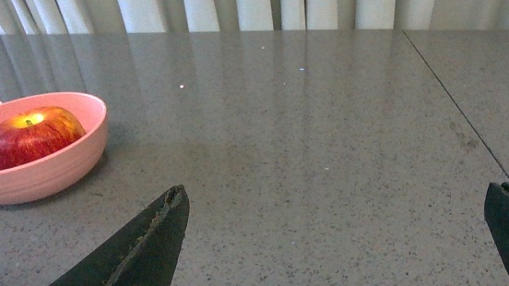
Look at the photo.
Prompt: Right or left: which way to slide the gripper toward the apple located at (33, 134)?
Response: left

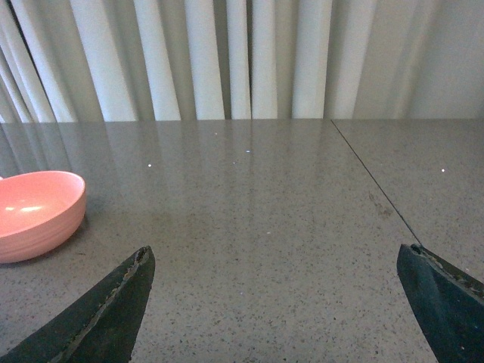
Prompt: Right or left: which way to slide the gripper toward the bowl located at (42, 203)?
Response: left

